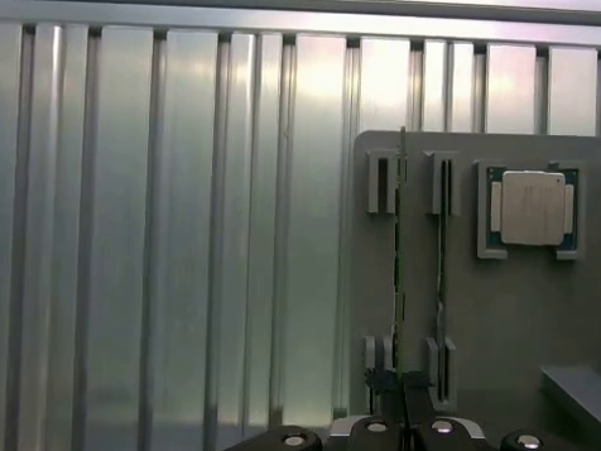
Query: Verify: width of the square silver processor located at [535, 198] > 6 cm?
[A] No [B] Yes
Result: [A] No
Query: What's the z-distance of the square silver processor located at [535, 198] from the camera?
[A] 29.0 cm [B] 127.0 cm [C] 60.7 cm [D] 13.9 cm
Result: [A] 29.0 cm
